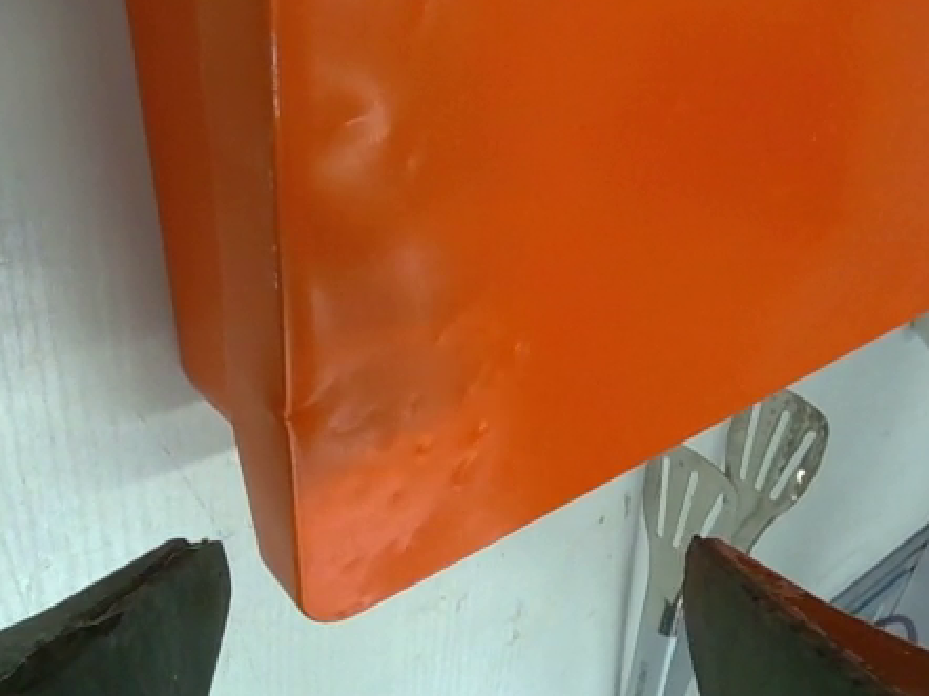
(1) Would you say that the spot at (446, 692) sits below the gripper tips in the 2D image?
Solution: Yes.
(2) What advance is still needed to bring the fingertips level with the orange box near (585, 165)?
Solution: 5.5 cm.
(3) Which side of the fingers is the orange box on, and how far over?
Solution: 2.3 cm to the right.
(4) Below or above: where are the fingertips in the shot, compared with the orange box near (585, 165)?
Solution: Below.
